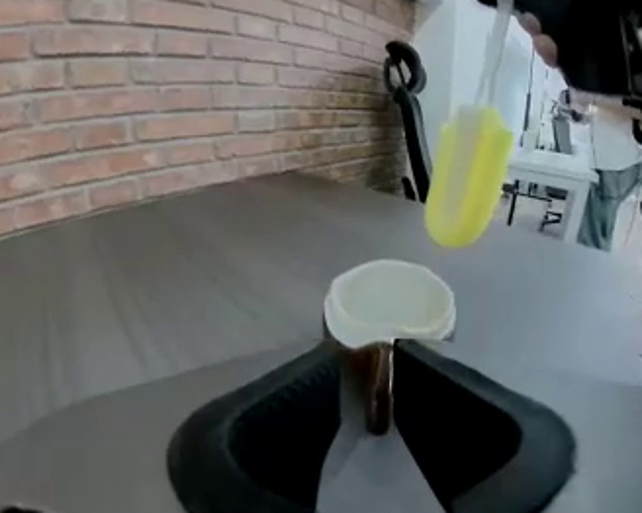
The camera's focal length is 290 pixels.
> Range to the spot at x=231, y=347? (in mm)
263
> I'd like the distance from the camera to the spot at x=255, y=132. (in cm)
72.1
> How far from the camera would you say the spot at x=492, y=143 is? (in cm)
14.2
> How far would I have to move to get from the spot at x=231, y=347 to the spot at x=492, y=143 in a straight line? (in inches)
10.1
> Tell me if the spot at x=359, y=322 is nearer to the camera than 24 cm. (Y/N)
Y
